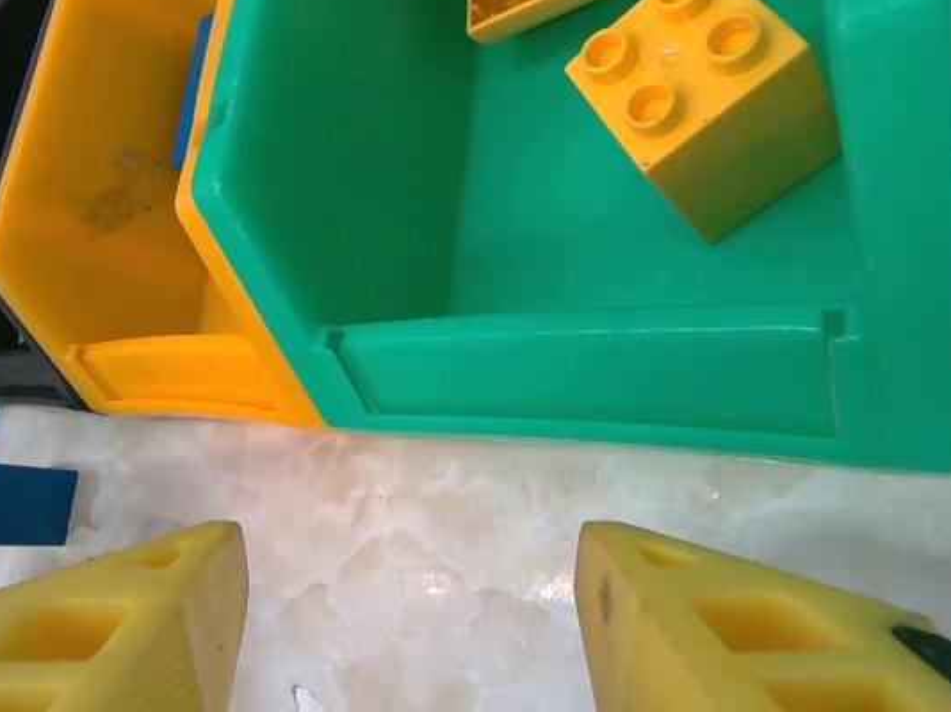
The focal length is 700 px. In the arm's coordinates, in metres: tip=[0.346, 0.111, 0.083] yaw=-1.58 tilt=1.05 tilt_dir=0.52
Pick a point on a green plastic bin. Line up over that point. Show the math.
Green plastic bin: at (462, 266)
Where the gripper would land: (641, 566)
Gap right in the picture ≈ -0.037 m
Gap up in the picture ≈ 0.076 m
Picture right, in the arm's axes = (cos(yaw), sin(yaw)) = (cos(-1.58), sin(-1.58)) = (-0.009, -1.000)
Picture up, in the arm's axes = (-sin(yaw), cos(yaw)) = (1.000, -0.009)
Move = gap right · picture right + gap up · picture up = -0.037 · (-0.009, -1.000) + 0.076 · (1.000, -0.009) = (0.076, 0.036) m
Goal = tip + move = (0.346, 0.111) + (0.076, 0.036) = (0.422, 0.147) m
Distance to move = √(0.076² + 0.036²) = 0.084 m
Already lined up (within 0.02 m)? 0.084 ≥ 0.02, so no
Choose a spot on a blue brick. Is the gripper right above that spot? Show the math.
Blue brick: at (2, 506)
Where the gripper would land: (641, 566)
Gap right in the picture ≈ -0.252 m
Gap up in the picture ≈ 0.027 m
Picture right, in the arm's axes = (cos(yaw), sin(yaw)) = (cos(-1.58), sin(-1.58)) = (-0.009, -1.000)
Picture up, in the arm's axes = (-sin(yaw), cos(yaw)) = (1.000, -0.009)
Move = gap right · picture right + gap up · picture up = -0.252 · (-0.009, -1.000) + 0.027 · (1.000, -0.009) = (0.029, 0.252) m
Goal = tip + move = (0.346, 0.111) + (0.029, 0.252) = (0.375, 0.363) m
Distance to move = √(0.029² + 0.252²) = 0.254 m
Lined up (within 0.02 m)? 0.254 ≥ 0.02, so no
